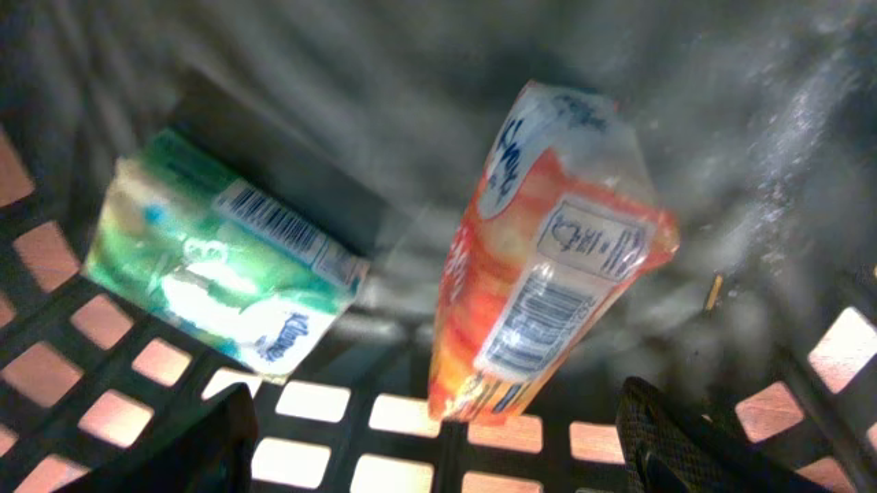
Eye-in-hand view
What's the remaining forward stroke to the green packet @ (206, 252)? About 4.4 centimeters.
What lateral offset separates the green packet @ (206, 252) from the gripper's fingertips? 6.7 centimeters left.
